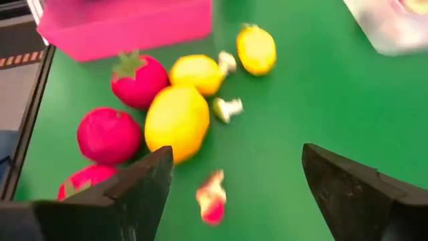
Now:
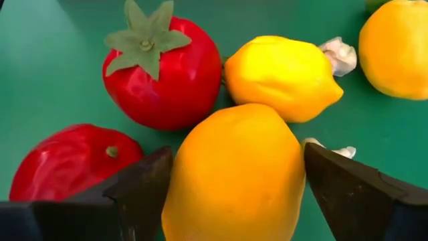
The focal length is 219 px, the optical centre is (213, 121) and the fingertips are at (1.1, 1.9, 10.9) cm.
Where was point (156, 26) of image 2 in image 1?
[132, 60]
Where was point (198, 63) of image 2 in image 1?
[152, 71]
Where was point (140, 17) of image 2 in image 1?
[125, 58]
